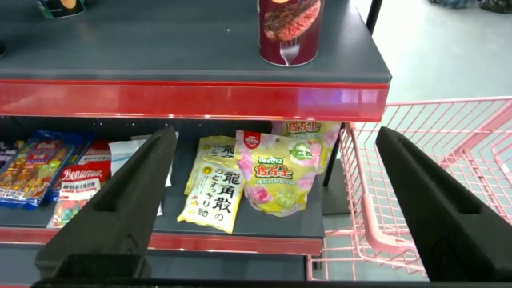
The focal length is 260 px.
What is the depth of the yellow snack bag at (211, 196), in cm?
67.6
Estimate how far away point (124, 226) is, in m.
0.08
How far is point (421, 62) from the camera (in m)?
2.01
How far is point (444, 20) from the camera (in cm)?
240.4
